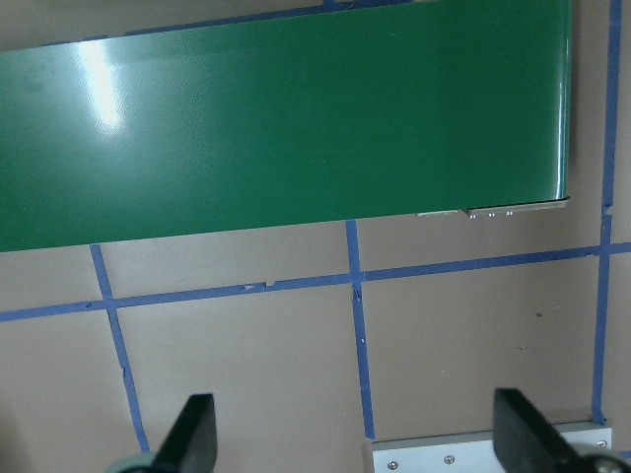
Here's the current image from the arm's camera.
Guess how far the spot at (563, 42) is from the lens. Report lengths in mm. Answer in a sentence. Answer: Seen from the camera, the spot at (563, 42) lies at a depth of 323 mm.
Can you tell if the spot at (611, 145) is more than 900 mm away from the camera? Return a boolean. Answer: False
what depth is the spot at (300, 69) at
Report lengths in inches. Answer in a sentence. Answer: The spot at (300, 69) lies at roughly 13.0 in from the camera.
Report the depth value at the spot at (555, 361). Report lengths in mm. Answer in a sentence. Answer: Seen from the camera, the spot at (555, 361) lies at a depth of 467 mm.
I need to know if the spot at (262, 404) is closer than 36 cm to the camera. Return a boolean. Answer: False
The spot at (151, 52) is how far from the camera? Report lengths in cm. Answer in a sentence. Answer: Measured from the camera, the spot at (151, 52) is 33.0 cm away.
